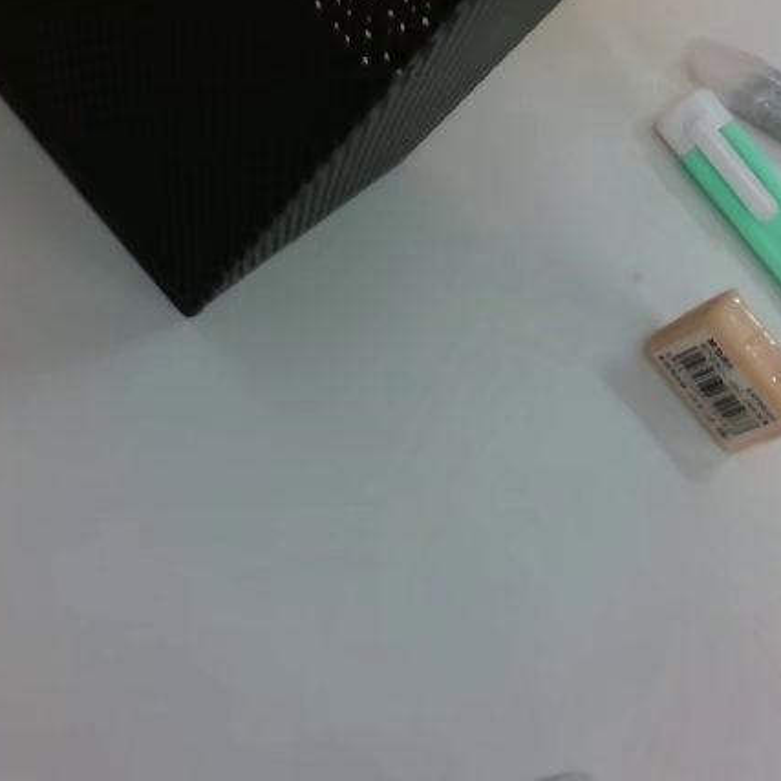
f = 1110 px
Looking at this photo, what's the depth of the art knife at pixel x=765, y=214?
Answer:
about 27.8 cm
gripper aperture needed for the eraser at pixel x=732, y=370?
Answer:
about 3.3 cm
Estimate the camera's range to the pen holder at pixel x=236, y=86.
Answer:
about 16.9 cm
